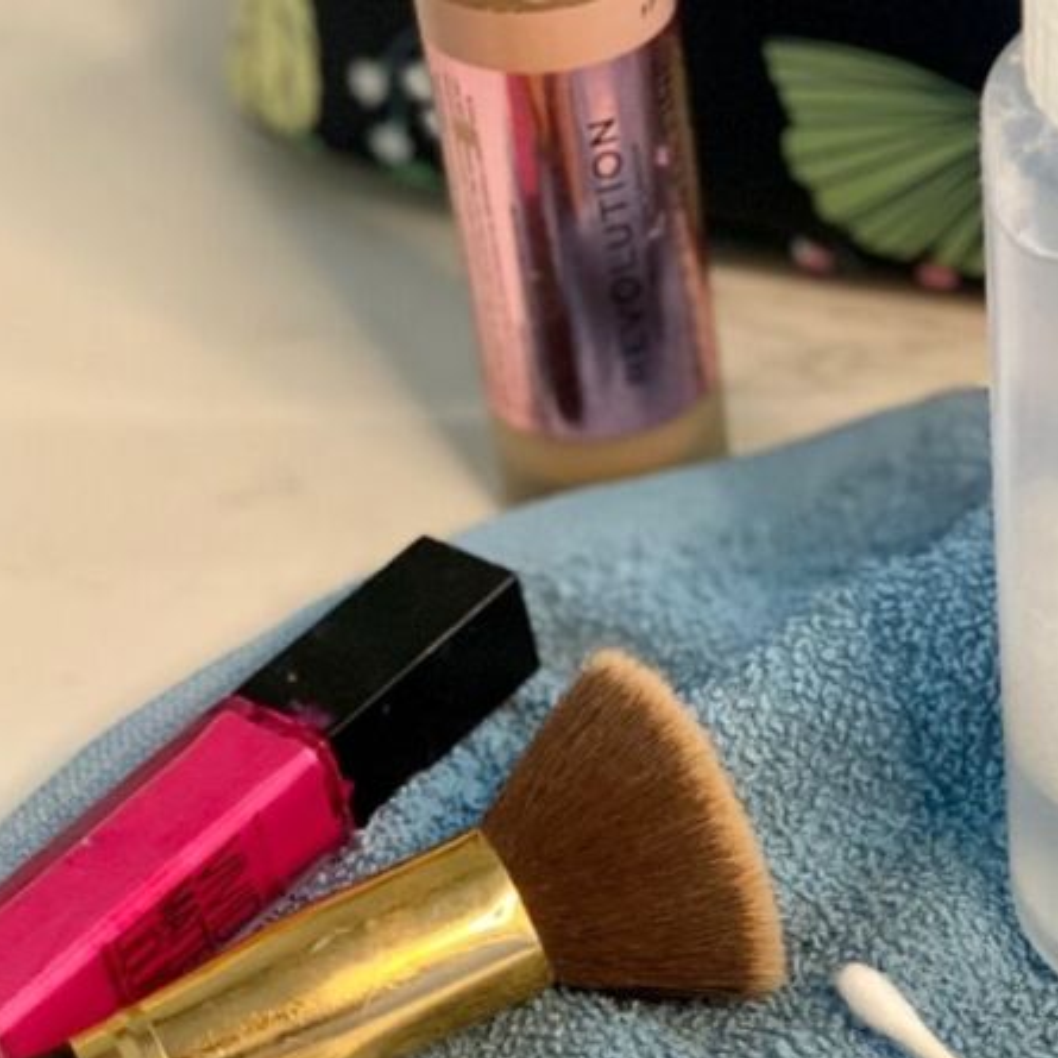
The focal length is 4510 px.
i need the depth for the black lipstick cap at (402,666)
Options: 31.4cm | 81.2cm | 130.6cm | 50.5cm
50.5cm
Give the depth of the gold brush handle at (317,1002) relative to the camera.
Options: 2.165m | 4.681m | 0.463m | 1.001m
0.463m
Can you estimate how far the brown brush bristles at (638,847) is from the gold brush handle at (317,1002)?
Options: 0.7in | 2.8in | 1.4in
1.4in
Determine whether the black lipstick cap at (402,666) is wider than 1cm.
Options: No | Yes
Yes
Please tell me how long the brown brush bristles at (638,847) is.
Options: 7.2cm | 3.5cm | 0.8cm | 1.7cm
3.5cm
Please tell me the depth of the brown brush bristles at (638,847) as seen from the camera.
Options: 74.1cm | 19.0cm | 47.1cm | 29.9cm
47.1cm
